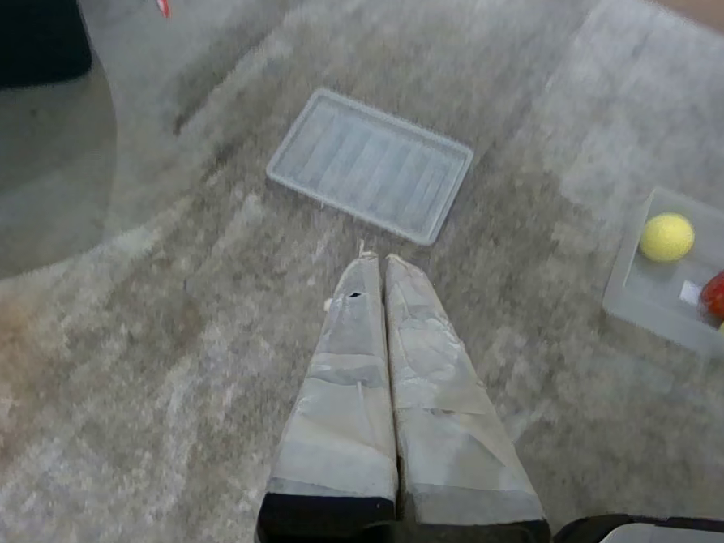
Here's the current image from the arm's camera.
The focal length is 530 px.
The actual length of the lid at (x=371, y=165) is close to 273 mm.
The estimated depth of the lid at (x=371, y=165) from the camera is 795 mm.
